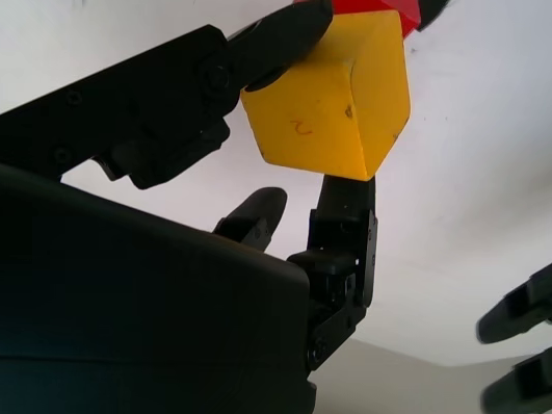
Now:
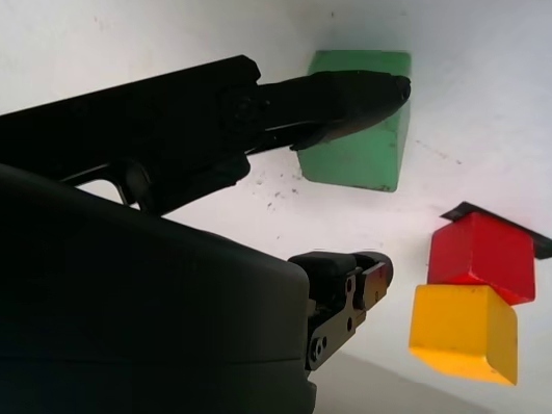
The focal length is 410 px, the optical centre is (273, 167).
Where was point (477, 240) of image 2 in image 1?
out of view
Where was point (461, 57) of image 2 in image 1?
out of view
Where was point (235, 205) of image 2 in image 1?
[29, 2]
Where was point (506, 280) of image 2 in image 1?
out of view
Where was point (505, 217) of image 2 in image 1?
out of view
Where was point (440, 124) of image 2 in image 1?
out of view
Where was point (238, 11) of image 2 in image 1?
out of view
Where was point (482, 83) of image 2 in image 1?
out of view
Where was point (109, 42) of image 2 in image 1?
out of view
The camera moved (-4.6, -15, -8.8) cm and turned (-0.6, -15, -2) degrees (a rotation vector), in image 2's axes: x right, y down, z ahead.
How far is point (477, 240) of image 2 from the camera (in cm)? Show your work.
Match in image 1: out of view, so can't triangulate
Depth: about 26.4 cm
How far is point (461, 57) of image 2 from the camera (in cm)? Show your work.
Match in image 1: out of view, so can't triangulate
Depth: about 18.3 cm
